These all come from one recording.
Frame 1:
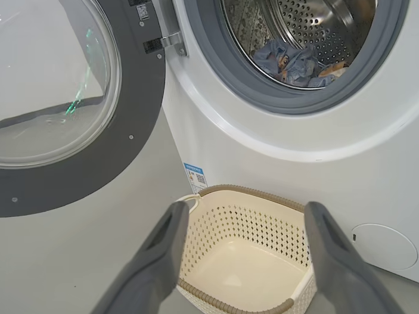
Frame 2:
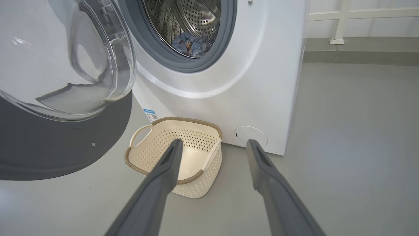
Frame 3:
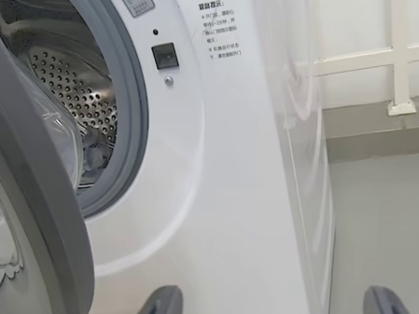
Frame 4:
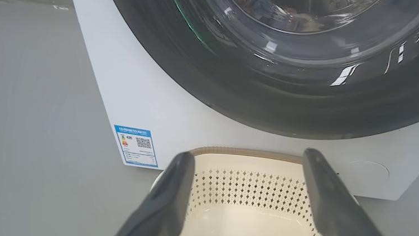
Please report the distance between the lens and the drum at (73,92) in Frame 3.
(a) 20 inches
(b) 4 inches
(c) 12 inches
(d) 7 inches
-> (a) 20 inches
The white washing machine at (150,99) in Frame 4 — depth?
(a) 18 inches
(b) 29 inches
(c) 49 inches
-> (a) 18 inches
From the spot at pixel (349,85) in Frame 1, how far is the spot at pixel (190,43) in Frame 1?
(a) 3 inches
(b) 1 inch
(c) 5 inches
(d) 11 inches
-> (d) 11 inches
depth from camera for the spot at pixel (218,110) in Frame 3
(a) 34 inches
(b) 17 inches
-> (b) 17 inches
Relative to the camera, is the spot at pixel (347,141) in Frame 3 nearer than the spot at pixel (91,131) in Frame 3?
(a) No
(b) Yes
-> (a) No
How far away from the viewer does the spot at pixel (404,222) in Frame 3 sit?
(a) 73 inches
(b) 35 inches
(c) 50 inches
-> (b) 35 inches
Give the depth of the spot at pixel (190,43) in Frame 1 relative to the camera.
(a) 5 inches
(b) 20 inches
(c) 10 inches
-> (b) 20 inches
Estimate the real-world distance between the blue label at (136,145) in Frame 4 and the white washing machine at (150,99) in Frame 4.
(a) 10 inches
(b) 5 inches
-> (b) 5 inches
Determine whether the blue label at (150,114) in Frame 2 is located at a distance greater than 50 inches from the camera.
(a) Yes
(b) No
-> (b) No
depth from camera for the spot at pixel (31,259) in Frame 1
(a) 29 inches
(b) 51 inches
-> (a) 29 inches
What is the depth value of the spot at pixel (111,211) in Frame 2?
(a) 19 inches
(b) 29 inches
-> (a) 19 inches
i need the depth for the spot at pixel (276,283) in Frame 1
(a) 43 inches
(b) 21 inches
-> (b) 21 inches
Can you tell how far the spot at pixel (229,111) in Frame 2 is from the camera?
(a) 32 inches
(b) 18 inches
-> (b) 18 inches
